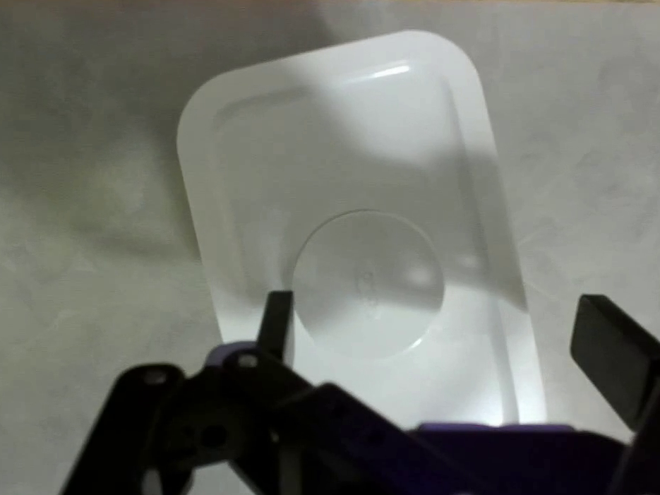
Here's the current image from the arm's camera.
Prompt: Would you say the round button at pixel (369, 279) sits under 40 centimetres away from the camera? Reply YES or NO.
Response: YES

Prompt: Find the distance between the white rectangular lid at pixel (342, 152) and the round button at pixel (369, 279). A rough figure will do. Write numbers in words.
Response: five centimetres

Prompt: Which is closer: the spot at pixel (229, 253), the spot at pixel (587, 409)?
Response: the spot at pixel (229, 253)

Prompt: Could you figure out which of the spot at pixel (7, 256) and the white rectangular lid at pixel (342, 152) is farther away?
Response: the spot at pixel (7, 256)

